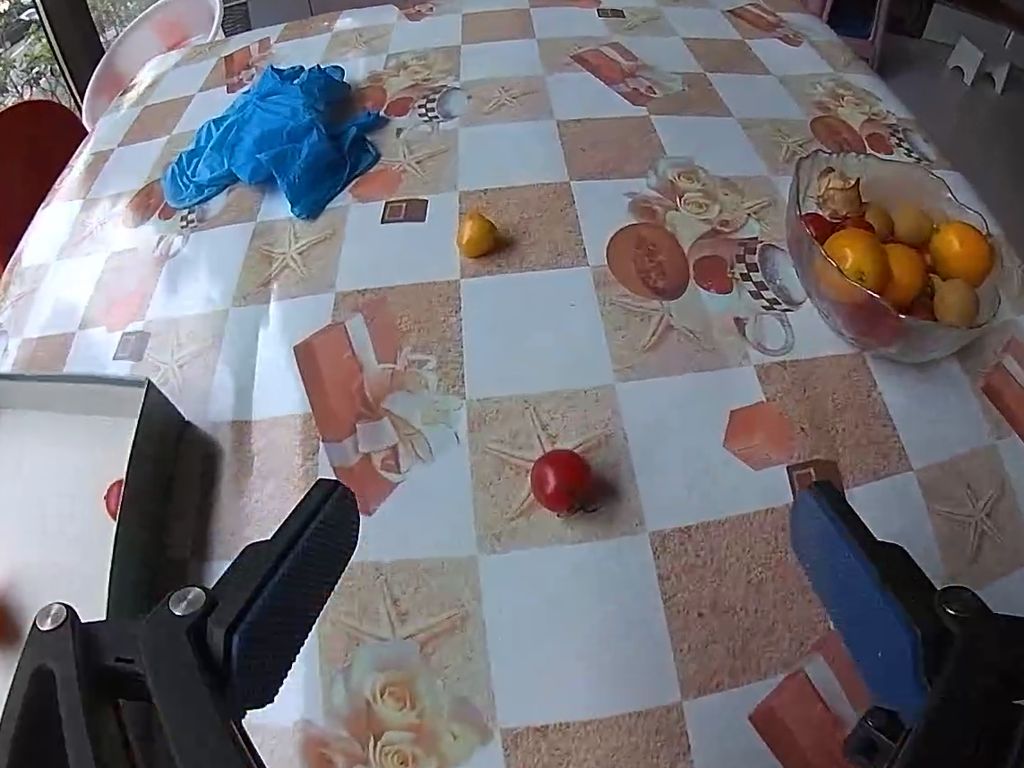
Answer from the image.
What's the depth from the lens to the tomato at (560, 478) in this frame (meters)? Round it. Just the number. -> 0.19
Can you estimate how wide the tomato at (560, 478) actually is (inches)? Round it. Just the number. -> 1
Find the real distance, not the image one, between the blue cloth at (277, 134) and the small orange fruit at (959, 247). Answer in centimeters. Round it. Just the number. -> 39
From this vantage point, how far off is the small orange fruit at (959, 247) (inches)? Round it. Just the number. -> 9
